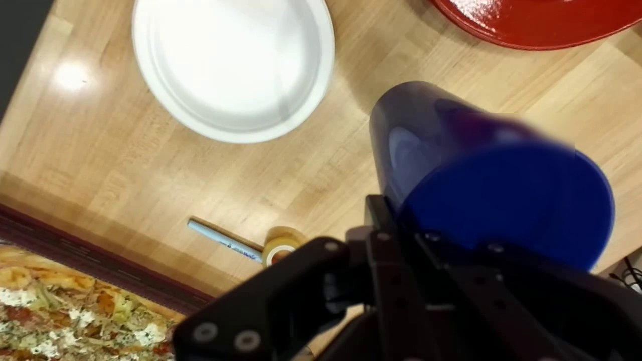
1. how far the blue cup at pixel (506, 200) from pixel (409, 272)
[meters]
It's about 0.115 meters.
2. The blue cup at pixel (506, 200) and pixel (23, 207): how much farther off is the second one? [meters]
Approximately 0.188 meters.
3. How far from the camera would you say pixel (352, 212) is? [meters]
Maybe 0.385 meters.
